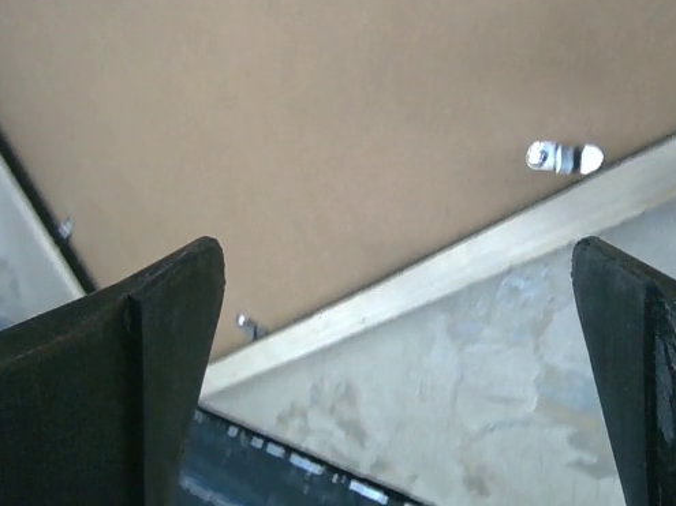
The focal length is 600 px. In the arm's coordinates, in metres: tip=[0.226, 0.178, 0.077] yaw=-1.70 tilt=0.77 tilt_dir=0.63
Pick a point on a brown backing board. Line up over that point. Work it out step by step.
Brown backing board: at (275, 38)
Spot straight below the gripper: (508, 176)
Gap right in the picture ≈ -0.102 m
Gap up in the picture ≈ 0.039 m
Picture right, in the arm's axes = (cos(yaw), sin(yaw)) = (cos(-1.70), sin(-1.70)) = (-0.129, -0.992)
Picture up, in the arm's axes = (-sin(yaw), cos(yaw)) = (0.992, -0.129)
Move = gap right · picture right + gap up · picture up = -0.102 · (-0.129, -0.992) + 0.039 · (0.992, -0.129) = (0.052, 0.096) m
New position = tip + move = (0.226, 0.178) + (0.052, 0.096) = (0.278, 0.274) m
Distance to move = √(0.052² + 0.096²) = 0.109 m
Lined up before moving (within 0.02 m)? 0.109 ≥ 0.02, so no
